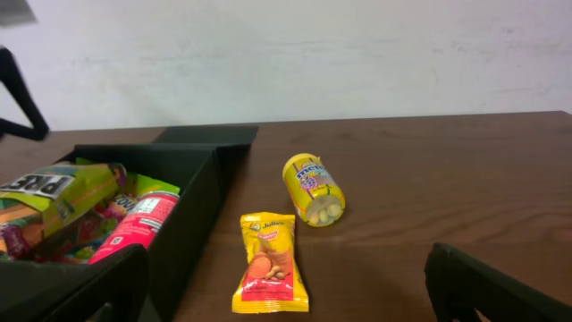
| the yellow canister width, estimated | 5.3 centimeters. |
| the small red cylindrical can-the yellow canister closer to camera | The small red cylindrical can. |
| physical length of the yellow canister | 9.5 centimeters. |
